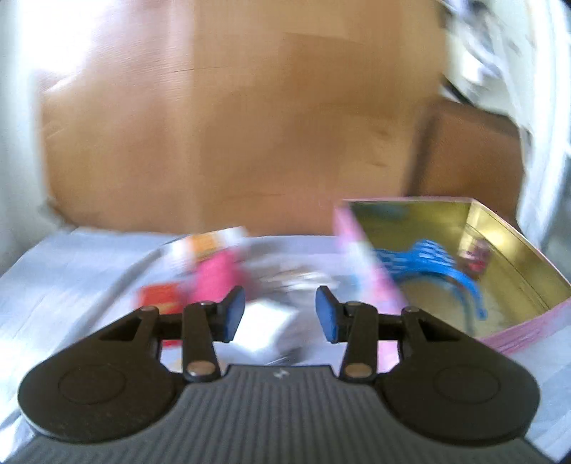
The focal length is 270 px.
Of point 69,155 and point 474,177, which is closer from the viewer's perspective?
point 69,155

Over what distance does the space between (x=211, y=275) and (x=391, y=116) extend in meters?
0.35

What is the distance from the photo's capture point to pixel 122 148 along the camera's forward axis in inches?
13.71

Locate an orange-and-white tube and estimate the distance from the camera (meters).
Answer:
[213,240], 0.343 meters

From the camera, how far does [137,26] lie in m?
0.26

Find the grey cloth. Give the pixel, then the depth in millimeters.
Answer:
(70, 271), 321 millimeters

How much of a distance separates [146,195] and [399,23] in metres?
0.49

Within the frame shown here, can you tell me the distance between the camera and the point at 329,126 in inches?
14.59

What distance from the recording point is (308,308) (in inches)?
11.36

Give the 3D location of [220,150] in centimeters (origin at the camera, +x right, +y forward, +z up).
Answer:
(-9.2, 37.1, 12.0)

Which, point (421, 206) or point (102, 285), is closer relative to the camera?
point (102, 285)

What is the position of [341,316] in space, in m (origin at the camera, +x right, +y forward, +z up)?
(0.024, 0.103, -0.035)

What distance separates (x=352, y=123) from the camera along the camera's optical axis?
14.59 inches

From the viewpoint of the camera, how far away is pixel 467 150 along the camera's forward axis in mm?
383

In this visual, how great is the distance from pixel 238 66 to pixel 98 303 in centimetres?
36.2

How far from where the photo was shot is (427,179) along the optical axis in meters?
0.42

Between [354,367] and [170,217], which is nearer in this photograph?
[354,367]

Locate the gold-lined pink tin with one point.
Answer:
[516, 228]

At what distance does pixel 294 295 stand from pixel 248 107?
10.20 inches

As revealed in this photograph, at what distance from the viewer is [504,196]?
437mm

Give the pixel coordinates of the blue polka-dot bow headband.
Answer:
(427,266)
